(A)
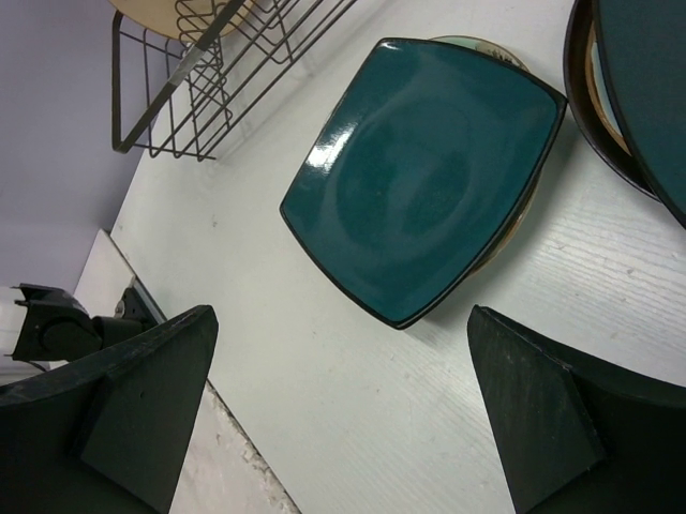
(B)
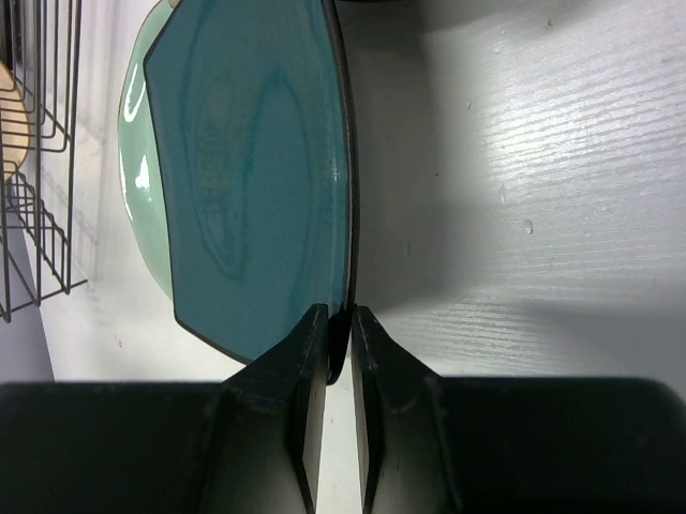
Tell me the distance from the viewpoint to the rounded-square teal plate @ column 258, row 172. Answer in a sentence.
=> The depth is 19.0 cm.
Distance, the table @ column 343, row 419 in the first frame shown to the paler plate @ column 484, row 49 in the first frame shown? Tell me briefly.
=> Somewhere around 28.2 cm.
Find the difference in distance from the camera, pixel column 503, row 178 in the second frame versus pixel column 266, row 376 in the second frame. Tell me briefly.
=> Something like 6.9 cm.
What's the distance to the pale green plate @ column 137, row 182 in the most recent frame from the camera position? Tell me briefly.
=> Approximately 29.4 cm.
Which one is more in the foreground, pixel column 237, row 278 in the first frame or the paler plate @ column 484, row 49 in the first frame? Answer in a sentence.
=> The paler plate @ column 484, row 49 in the first frame is the nearer one.
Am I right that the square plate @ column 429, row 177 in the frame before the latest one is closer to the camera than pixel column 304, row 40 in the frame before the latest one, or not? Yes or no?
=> yes
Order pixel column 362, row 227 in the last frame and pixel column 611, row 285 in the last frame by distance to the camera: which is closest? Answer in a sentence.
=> Pixel column 611, row 285 in the last frame sits closer.
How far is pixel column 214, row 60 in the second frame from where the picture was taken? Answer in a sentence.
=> It's 20.1 cm away.
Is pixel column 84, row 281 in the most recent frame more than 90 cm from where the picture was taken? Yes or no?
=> no
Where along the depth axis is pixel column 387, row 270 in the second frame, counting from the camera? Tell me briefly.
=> Looks like 19.3 cm.
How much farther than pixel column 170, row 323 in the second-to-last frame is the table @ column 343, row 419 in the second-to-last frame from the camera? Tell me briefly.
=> Just about 20.0 cm.
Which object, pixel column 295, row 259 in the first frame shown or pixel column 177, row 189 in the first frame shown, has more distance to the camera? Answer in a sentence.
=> Pixel column 177, row 189 in the first frame shown, it's more distant.
